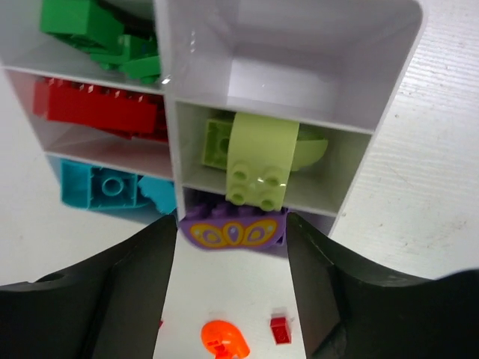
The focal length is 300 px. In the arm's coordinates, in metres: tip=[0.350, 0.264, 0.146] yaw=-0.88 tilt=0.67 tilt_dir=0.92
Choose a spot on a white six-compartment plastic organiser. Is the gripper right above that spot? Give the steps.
White six-compartment plastic organiser: pixel (171, 127)
Spot straight below the gripper: (239, 206)
Gap right in the image ~ -0.031 m
Gap up in the image ~ 0.045 m
Image right, in the arm's axes = (cos(yaw), sin(yaw)) = (cos(-0.88), sin(-0.88)) = (0.637, -0.771)
Image up, in the arm's axes = (-sin(yaw), cos(yaw)) = (0.771, 0.637)
Move = gap right * image right + gap up * image up = -0.031 * (0.637, -0.771) + 0.045 * (0.771, 0.637) = (0.015, 0.053) m
New position = tip + move = (0.350, 0.264) + (0.015, 0.053) = (0.365, 0.317) m
Distance to move = sqrt(0.015**2 + 0.053**2) = 0.055 m
Lined up (within 0.02 m)? 0.055 >= 0.02, so no
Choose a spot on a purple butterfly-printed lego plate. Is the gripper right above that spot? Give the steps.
Purple butterfly-printed lego plate: pixel (232, 235)
Spot straight below the gripper: (239, 206)
Gap right in the image ~ -0.003 m
Gap up in the image ~ -0.017 m
Image right, in the arm's axes = (cos(yaw), sin(yaw)) = (cos(-0.88), sin(-0.88)) = (0.637, -0.771)
Image up, in the arm's axes = (-sin(yaw), cos(yaw)) = (0.771, 0.637)
Move = gap right * image right + gap up * image up = -0.003 * (0.637, -0.771) + (-0.017) * (0.771, 0.637) = (-0.015, -0.009) m
New position = tip + move = (0.350, 0.264) + (-0.015, -0.009) = (0.335, 0.255) m
Distance to move = sqrt((-0.015)**2 + (-0.009)**2) = 0.017 m
Lined up (within 0.02 m)? 0.017 < 0.02, so yes
